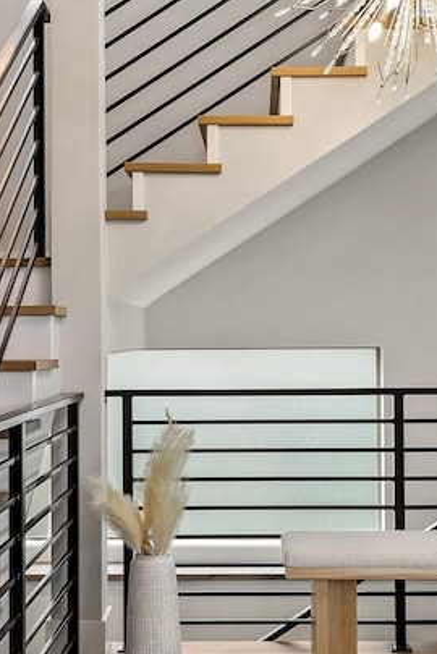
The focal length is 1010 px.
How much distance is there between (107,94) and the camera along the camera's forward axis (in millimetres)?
4889

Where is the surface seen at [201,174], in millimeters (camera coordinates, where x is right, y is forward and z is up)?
(-61, 3671, 555)

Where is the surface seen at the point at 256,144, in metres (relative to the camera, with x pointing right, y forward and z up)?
(0.14, 3.70, 0.67)

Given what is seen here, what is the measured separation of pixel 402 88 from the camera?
145 inches

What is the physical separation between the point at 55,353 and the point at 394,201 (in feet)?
7.30

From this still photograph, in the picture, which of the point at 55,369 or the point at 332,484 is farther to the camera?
the point at 332,484

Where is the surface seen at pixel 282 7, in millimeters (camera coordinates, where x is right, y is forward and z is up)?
(303, 4776, 1512)

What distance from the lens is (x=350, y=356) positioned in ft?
16.5

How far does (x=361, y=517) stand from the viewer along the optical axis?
16.8 feet

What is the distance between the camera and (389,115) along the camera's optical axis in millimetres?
3815

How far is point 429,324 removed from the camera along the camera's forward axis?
16.2 ft

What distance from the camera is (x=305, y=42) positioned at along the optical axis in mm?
4741

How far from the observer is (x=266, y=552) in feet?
16.5

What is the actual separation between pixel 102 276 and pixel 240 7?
1.97 meters

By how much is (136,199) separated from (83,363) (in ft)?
2.14

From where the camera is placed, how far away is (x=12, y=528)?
2424 mm

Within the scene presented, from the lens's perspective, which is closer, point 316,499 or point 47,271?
point 47,271

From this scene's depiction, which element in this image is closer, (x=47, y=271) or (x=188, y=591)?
(x=47, y=271)

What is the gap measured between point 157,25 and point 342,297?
1.58m

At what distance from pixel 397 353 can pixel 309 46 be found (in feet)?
4.98

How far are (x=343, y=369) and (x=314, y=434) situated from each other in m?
0.35
